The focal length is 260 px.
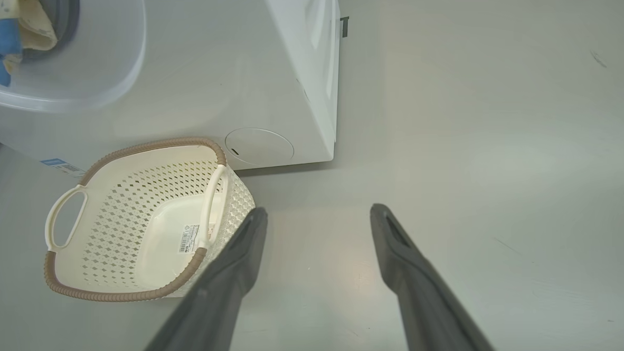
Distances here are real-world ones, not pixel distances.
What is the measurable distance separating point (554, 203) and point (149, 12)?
506mm

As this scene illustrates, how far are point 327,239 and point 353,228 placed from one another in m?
0.044

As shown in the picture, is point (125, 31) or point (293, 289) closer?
point (125, 31)

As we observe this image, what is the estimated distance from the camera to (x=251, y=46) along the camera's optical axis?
9.85 inches

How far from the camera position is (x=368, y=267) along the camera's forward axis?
1.189 feet

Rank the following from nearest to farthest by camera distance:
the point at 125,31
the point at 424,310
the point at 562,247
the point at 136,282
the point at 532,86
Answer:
the point at 424,310, the point at 125,31, the point at 562,247, the point at 532,86, the point at 136,282

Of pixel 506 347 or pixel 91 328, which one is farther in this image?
pixel 91 328

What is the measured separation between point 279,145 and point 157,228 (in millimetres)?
317

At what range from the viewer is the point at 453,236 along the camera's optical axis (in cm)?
34.5

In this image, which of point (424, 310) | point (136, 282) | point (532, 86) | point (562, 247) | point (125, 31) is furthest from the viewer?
point (136, 282)

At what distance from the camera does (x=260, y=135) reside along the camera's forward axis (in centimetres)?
38.2

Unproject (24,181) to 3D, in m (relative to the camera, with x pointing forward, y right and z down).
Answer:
(0.762, -0.866, 0.017)

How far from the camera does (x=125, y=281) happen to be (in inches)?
17.64

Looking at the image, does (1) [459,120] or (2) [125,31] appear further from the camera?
(1) [459,120]

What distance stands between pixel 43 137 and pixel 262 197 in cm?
37.2

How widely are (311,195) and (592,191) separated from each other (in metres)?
0.390

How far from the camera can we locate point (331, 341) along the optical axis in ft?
1.098

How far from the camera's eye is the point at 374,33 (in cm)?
57.6

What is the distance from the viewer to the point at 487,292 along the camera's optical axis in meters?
0.304

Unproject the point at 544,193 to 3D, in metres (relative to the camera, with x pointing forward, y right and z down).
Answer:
(0.337, 0.314, 0.024)

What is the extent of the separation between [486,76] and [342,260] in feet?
1.317

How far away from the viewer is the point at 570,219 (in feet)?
1.026

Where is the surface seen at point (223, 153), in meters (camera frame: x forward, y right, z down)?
(0.351, -0.119, -0.030)
